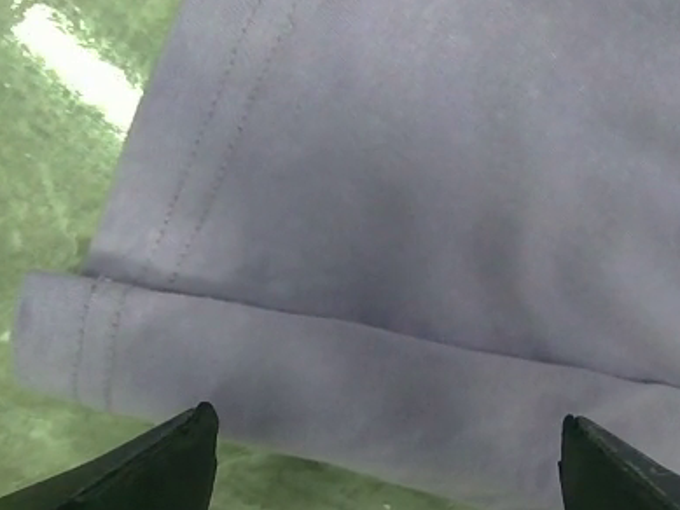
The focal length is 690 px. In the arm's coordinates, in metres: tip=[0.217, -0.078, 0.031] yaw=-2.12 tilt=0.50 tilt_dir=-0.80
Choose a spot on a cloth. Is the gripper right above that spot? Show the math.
Cloth: at (464, 186)
Spot straight below the gripper: (378, 379)
Error right in the image ≈ 0.019 m
Error up in the image ≈ 0.048 m
Image right, in the arm's axes = (cos(yaw), sin(yaw)) = (cos(-2.12), sin(-2.12)) = (-0.522, -0.853)
Image up, in the arm's axes = (-sin(yaw), cos(yaw)) = (0.853, -0.522)
Move = error right × image right + error up × image up = 0.019 × (-0.522, -0.853) + 0.048 × (0.853, -0.522) = (0.031, -0.041) m
Goal = tip + move = (0.217, -0.078) + (0.031, -0.041) = (0.248, -0.119) m
Distance to move = √(0.031² + (-0.041)²) = 0.051 m
Lined up (within 0.02 m)? 0.051 ≥ 0.02, so no
